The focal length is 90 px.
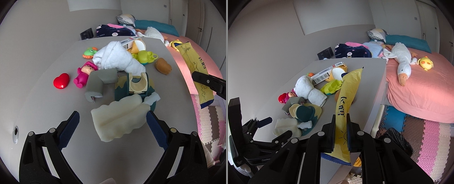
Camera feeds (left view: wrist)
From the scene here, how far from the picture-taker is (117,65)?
0.570 feet

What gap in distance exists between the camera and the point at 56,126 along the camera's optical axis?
5.28 inches

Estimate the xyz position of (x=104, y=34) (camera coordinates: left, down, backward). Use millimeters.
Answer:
(69, -418, -563)

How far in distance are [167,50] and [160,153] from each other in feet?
1.139

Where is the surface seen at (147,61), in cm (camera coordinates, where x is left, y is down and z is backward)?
(-8.5, -7.1, -19.8)

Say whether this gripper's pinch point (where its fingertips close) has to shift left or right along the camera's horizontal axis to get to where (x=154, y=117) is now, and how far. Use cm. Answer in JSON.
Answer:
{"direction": "right", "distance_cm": 4.8}

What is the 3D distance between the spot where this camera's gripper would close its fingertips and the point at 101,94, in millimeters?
38

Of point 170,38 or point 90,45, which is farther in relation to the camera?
point 170,38

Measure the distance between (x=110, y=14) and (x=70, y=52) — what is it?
1146 millimetres

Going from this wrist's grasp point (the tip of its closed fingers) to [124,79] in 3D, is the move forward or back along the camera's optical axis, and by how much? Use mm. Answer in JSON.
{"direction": "forward", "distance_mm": 59}

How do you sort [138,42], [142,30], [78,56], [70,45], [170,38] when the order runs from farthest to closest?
[142,30] > [170,38] > [70,45] > [78,56] > [138,42]

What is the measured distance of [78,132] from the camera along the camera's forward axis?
0.127 metres

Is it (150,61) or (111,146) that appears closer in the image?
(111,146)

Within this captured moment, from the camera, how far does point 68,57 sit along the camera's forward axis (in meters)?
0.311

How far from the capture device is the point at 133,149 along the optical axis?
10.4 cm

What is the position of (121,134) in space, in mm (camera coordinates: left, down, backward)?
(-11, 62, -110)

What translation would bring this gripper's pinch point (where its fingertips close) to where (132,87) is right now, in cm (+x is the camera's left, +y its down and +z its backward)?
(-2.8, -3.8, 0.3)

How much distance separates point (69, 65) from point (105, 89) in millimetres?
185

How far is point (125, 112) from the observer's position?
4.73 inches

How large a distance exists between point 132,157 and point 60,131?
10.1 centimetres

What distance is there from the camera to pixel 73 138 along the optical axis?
12.1 centimetres

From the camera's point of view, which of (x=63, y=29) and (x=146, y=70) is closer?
(x=146, y=70)

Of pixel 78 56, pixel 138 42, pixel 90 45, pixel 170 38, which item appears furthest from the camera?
pixel 170 38

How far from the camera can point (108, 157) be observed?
0.100 meters

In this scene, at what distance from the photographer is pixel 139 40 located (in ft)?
0.789

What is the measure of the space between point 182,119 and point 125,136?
4.35 inches

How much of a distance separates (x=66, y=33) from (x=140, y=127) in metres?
0.521
